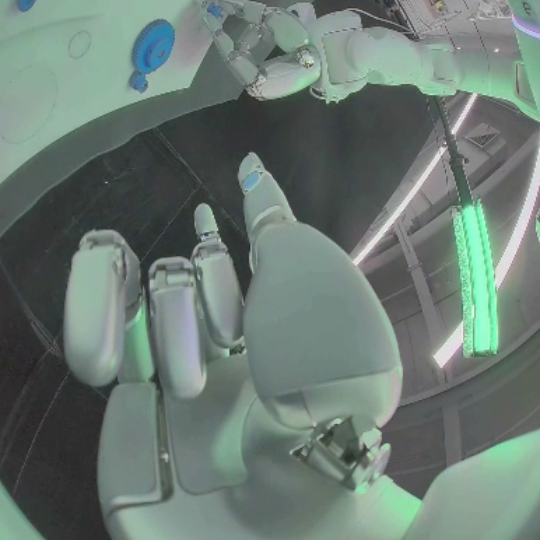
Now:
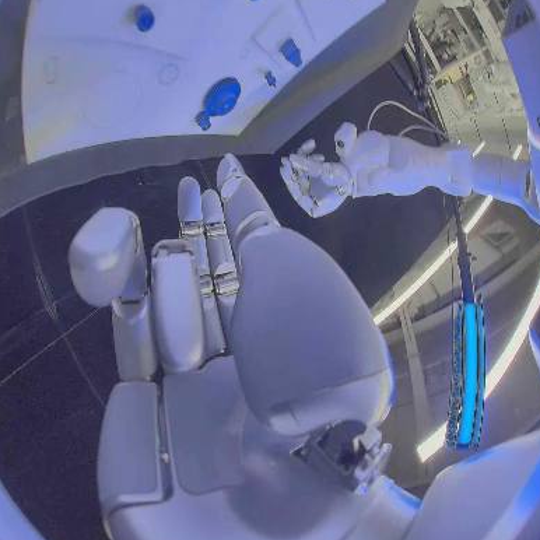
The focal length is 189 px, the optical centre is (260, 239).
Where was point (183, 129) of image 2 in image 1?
[121, 99]
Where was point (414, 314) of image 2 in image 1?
[410, 226]
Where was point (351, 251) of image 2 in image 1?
[338, 176]
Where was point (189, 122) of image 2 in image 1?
[123, 89]
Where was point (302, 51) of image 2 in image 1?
out of view
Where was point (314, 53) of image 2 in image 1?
out of view
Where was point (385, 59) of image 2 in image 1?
out of view
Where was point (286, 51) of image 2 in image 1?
out of view
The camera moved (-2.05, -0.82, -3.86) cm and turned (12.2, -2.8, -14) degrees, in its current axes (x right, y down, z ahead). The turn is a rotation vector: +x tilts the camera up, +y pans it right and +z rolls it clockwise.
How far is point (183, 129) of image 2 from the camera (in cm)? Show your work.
In image 1: (121, 99)
Lens distortion: too large to triangulate
Depth ≈ 26.8 cm
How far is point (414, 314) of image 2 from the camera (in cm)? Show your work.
In image 1: (410, 226)
Lens distortion: too large to triangulate
Depth ≈ 218.3 cm
